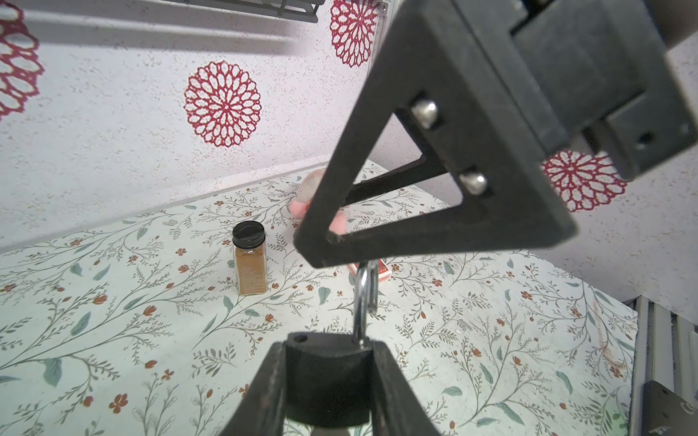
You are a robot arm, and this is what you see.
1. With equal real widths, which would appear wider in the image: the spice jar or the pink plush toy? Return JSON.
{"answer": "the spice jar"}
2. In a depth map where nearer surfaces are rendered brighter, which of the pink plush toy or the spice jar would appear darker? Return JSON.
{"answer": "the pink plush toy"}
